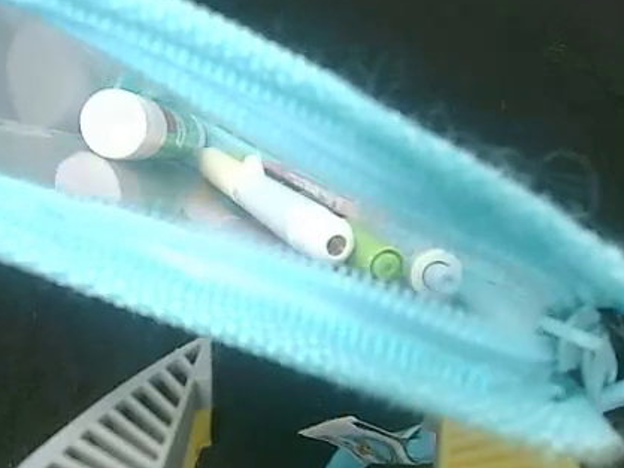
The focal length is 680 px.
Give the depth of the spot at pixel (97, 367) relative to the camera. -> 9.5in.
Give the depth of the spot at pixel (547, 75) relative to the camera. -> 14.4in.
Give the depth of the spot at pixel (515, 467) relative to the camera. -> 3.5in.
